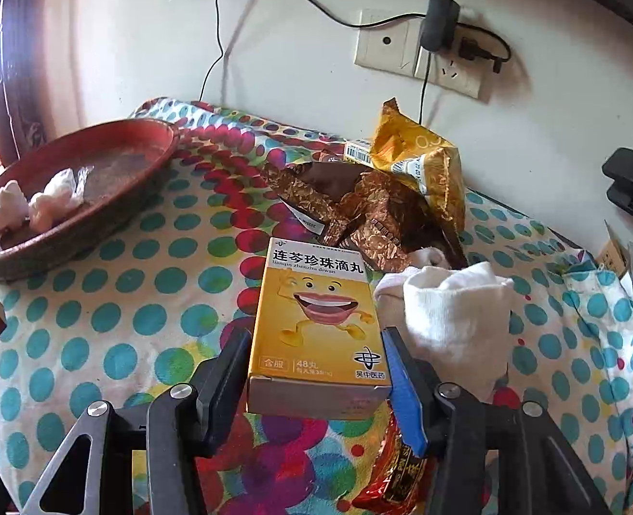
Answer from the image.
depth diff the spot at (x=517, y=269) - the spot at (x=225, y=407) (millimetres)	157
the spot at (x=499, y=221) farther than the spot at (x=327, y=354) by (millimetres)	194
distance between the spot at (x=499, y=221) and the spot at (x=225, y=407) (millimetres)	335
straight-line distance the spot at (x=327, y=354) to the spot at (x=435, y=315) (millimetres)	45
